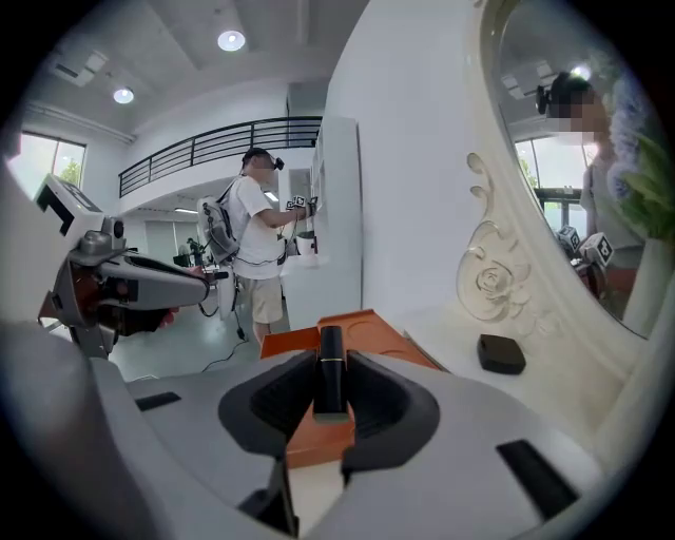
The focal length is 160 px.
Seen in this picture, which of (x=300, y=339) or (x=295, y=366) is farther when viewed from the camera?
(x=300, y=339)

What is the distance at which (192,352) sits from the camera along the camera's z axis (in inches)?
47.95

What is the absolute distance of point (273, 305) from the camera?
41.13 inches

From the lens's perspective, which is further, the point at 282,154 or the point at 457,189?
the point at 282,154

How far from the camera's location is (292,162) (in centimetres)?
261.7

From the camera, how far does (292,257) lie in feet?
5.873

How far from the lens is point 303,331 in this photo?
33.5 cm

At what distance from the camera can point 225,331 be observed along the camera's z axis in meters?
1.629

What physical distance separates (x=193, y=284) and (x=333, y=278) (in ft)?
3.439

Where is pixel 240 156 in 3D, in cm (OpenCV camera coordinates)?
(-176.6, -225.0, 240.6)

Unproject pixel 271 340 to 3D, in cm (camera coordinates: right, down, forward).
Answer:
(-13.3, 14.5, 31.9)

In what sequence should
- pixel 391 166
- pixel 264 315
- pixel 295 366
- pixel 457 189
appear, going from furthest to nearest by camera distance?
pixel 264 315
pixel 391 166
pixel 457 189
pixel 295 366

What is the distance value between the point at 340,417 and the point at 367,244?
103.2 centimetres

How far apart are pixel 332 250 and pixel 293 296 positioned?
1.425ft

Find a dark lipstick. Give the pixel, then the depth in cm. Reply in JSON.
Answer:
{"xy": [329, 383], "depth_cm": 9.8}

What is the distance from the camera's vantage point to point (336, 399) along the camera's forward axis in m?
0.091

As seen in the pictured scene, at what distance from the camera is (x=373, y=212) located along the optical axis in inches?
35.23

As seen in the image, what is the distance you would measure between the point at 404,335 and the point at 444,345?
0.251 ft
